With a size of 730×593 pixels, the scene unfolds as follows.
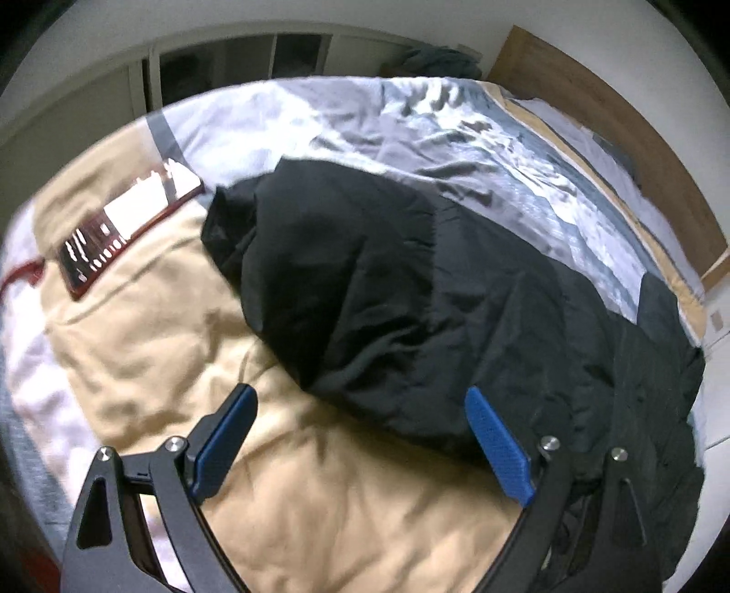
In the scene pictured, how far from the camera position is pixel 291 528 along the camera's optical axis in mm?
109

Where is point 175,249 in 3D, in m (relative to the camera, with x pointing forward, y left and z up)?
(0.155, 0.126, 0.040)

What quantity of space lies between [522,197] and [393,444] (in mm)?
340

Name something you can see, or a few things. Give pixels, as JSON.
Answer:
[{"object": "outstretched black sleeve", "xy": [346, 283]}]

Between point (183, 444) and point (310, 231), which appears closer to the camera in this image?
point (183, 444)

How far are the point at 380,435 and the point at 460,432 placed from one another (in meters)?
0.046

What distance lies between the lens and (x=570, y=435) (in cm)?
11.9

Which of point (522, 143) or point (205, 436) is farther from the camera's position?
point (522, 143)

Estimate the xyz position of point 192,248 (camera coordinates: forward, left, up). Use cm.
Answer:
(16.0, 11.3, 4.1)

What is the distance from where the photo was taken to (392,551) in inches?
4.33

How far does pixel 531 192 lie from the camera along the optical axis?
0.332 meters

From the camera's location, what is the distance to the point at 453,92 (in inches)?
19.82

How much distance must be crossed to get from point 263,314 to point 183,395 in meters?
0.070

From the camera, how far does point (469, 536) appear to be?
120 mm

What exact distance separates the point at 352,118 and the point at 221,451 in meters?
0.346

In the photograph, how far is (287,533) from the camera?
107 mm

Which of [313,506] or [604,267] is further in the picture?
[604,267]

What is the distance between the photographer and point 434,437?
116mm
